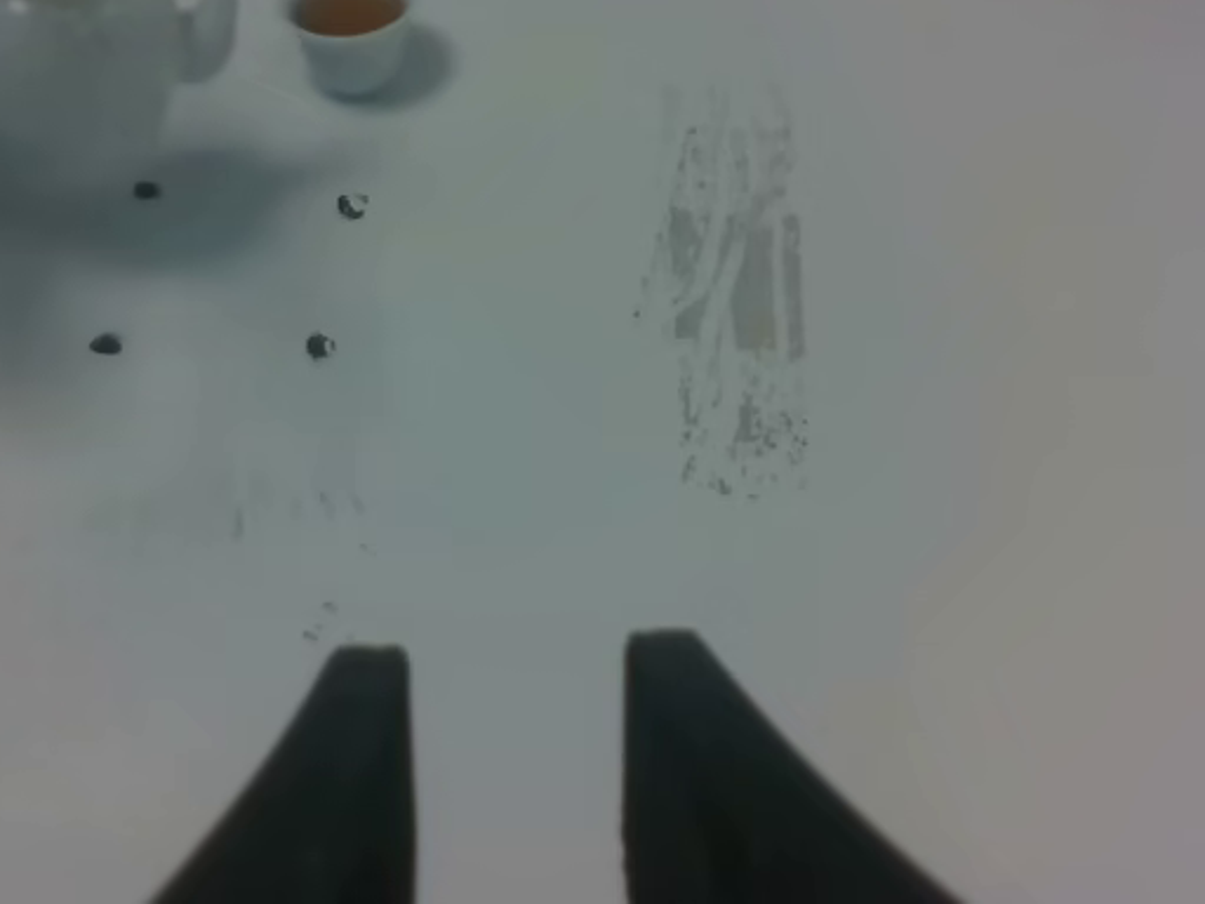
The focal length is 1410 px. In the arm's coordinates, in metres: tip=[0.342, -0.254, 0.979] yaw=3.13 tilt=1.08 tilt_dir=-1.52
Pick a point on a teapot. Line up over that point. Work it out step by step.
Teapot: pixel (64, 8)
Where the gripper would land: below the image
Error right in the image ≈ -0.134 m
Error up in the image ≈ 0.293 m
Image right, in the arm's axes = (cos(yaw), sin(yaw)) = (cos(3.13), sin(3.13)) = (-1.000, 0.012)
Image up, in the arm's axes = (-sin(yaw), cos(yaw)) = (-0.012, -1.000)
Move = error right · image right + error up · image up = -0.134 · (-1.000, 0.012) + 0.293 · (-0.012, -1.000) = (0.130, -0.295) m
Target = tip + move = (0.342, -0.254) + (0.130, -0.295) = (0.472, -0.549) m
Distance to move = √(0.130² + (-0.295)²) = 0.322 m
Lined up to begin with (within 0.02 m)? 0.322 ≥ 0.02, so no
